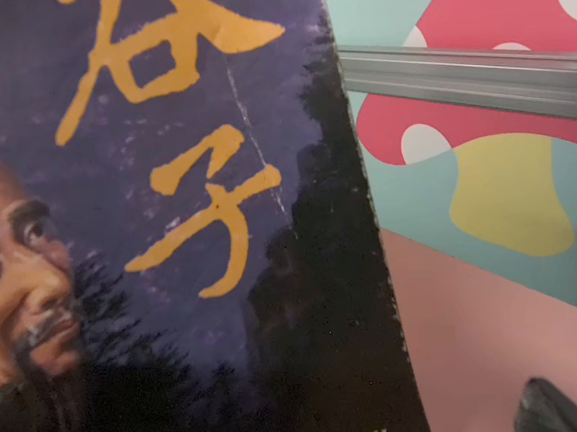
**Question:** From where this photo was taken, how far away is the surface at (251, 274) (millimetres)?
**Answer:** 111 mm

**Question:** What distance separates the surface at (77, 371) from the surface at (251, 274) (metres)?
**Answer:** 0.038 m

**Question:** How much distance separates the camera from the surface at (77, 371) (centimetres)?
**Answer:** 10.0 cm

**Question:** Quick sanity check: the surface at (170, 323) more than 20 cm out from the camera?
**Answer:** no

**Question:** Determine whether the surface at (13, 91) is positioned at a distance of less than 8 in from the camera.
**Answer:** yes

